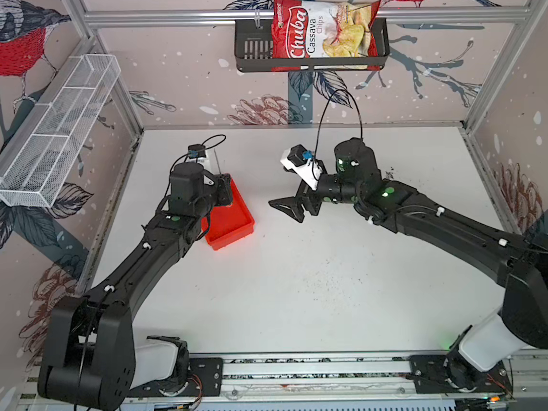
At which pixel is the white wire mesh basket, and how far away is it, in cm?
(66, 122), 81.5 cm
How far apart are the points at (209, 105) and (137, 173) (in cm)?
32.6
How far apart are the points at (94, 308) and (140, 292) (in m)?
0.060
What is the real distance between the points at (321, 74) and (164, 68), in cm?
49.9
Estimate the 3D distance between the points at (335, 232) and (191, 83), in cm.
66.2
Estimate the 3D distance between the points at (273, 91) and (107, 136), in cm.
55.7
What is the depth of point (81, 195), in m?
0.968
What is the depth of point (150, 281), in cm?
51.4
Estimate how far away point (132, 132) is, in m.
1.254
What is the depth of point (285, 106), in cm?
122.6
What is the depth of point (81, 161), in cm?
96.7
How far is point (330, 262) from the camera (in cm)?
91.5
